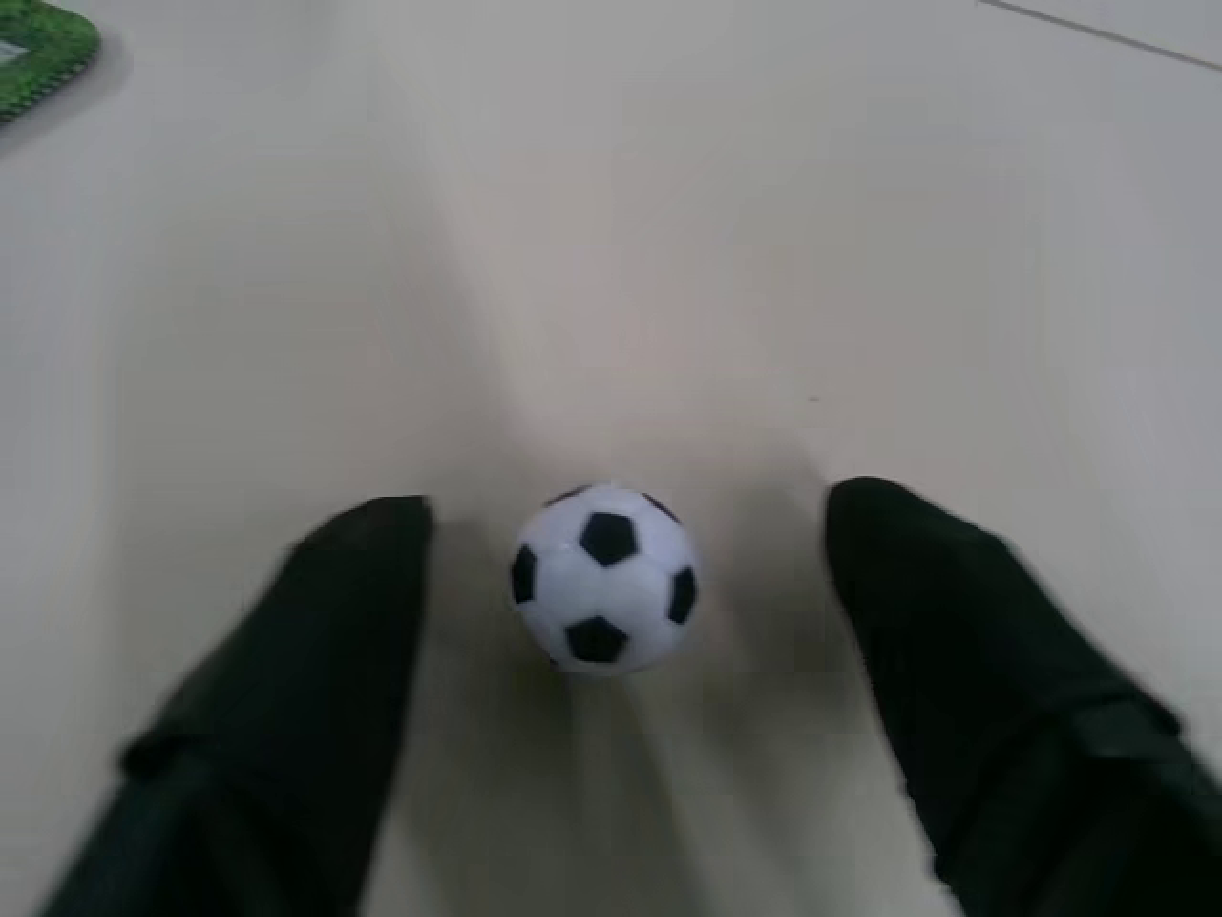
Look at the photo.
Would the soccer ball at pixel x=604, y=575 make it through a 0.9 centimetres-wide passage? no
